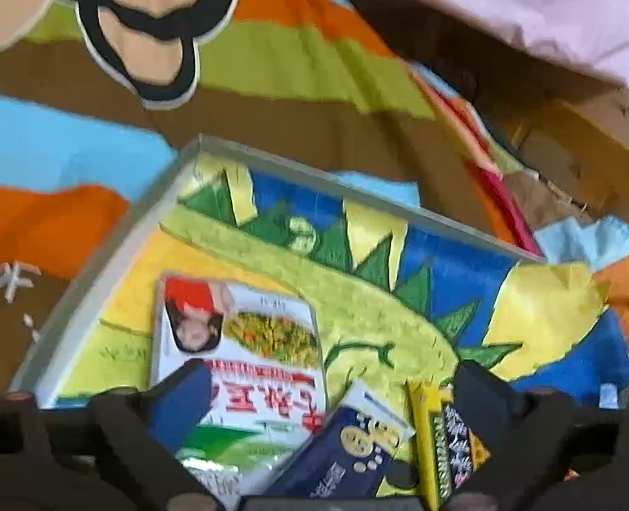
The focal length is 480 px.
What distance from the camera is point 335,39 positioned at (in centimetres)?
42.6

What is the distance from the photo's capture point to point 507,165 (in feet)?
1.50

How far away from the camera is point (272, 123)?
379 mm

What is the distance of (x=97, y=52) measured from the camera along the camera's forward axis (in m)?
0.32

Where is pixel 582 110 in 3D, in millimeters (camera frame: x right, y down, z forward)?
(360, -196, 550)

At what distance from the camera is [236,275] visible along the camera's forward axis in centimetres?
29.5

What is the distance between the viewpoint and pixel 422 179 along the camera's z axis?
1.303ft

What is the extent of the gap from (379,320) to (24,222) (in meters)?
0.23

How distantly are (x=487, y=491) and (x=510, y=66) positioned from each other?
2.389 feet

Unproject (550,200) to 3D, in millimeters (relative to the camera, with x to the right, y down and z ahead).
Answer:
(227, -52, 420)

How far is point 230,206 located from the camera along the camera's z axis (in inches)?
13.46

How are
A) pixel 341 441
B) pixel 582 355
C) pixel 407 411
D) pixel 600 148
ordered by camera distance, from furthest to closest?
pixel 600 148 → pixel 582 355 → pixel 407 411 → pixel 341 441

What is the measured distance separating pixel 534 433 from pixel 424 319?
245 millimetres

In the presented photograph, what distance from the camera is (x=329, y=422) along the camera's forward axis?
0.21 metres

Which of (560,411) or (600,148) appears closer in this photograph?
(560,411)

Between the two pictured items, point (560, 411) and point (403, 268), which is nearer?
point (560, 411)

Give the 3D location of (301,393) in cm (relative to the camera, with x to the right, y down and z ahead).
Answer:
(-0.7, 6.6, 22.2)

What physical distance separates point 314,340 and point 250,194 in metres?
0.13

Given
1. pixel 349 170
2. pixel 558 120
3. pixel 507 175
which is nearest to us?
pixel 349 170

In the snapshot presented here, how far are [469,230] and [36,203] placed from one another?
31.0 centimetres

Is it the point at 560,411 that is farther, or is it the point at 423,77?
the point at 423,77

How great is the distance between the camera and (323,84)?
15.82 inches

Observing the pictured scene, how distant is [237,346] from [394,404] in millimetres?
95
